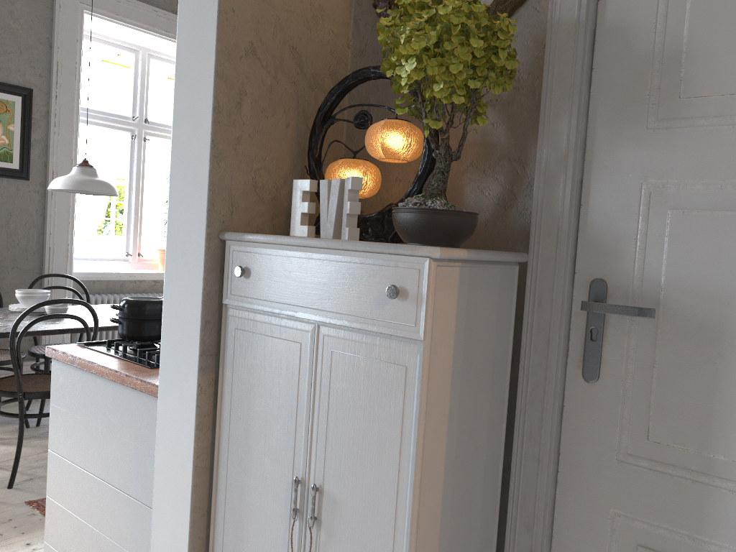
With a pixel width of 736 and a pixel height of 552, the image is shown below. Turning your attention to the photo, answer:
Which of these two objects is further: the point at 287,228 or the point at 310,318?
the point at 287,228

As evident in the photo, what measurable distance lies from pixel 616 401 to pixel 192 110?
1.21 m

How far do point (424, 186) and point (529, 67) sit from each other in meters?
0.41

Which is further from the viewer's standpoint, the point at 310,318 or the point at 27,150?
the point at 27,150

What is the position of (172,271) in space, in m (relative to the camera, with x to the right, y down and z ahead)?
(-0.57, -0.01, 1.64)

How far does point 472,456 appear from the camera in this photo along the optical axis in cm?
136

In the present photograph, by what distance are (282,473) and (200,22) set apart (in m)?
1.10

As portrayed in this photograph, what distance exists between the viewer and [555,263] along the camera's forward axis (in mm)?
1416

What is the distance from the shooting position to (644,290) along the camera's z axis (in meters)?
1.34

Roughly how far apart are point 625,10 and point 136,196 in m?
4.81

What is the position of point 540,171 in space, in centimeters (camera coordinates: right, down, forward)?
(33, -24, 144)

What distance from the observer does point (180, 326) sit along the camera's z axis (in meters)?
1.62

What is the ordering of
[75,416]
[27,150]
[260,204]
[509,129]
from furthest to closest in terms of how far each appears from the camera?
[27,150] → [75,416] → [260,204] → [509,129]

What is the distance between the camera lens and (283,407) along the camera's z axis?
1445 millimetres

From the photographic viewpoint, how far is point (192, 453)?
159 cm

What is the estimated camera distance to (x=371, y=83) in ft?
6.00

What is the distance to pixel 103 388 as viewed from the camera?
1.96 m

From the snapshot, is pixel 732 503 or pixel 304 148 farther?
pixel 304 148

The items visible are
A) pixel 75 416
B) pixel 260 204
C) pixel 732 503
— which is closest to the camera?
pixel 732 503

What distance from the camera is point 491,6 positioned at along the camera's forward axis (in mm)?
1555

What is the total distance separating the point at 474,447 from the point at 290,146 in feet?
3.04

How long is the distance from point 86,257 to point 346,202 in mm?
4373

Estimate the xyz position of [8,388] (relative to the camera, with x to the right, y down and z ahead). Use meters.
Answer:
(-1.91, 0.56, 3.15)
